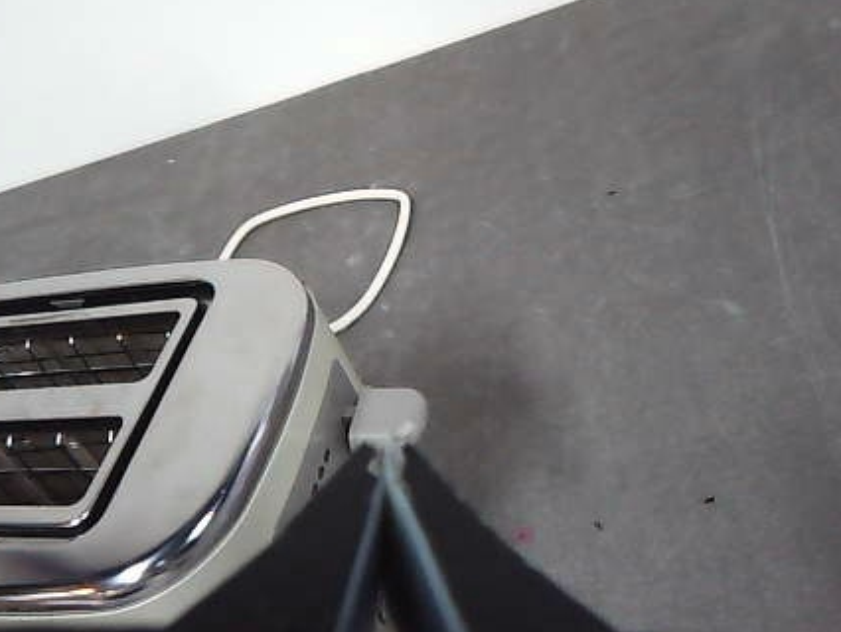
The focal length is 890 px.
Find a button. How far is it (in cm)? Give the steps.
Position in the image: (387, 415)
Edges: (353, 417), (426, 420)
Apparent size = √((426 − 353)² + (420 − 417)²) = 73 px
Real size ≈ 2.9 cm
Depth = focal length × real size ÷ apparent size = 890 × 2.9 ÷ 73 = 35.4 cm
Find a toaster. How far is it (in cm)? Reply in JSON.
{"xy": [48, 411], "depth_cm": 32.7}
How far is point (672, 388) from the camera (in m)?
0.463
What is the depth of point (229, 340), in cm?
32.2
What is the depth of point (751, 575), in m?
0.383
